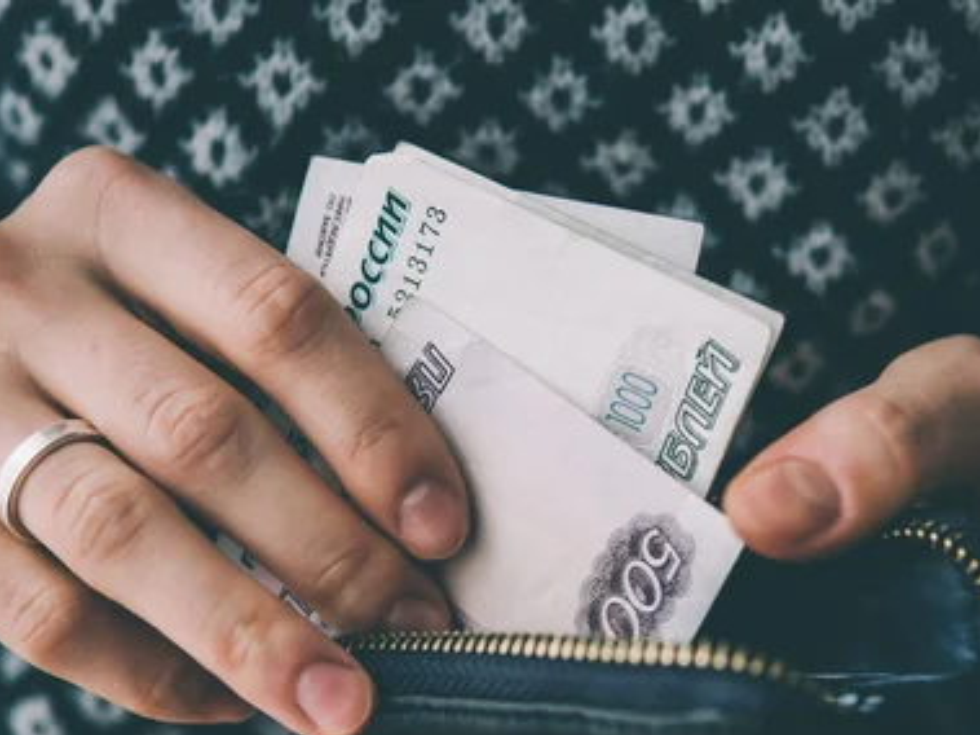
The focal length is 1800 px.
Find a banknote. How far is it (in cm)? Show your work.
Position in the image: (557, 304)
Edge pixels: (355, 200), (743, 402)
Apparent span = √((743 − 355)² + (402 − 200)²) = 437 px
True span ≈ 7.1 cm
Depth = focal length × true span / apparent span = 1800 × 7.1 / 437 = 29.2 cm
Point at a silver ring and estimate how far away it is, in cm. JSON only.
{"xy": [29, 464], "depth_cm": 29.0}
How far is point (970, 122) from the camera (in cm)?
30.2
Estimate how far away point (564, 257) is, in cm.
29.2
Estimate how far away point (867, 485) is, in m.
0.263
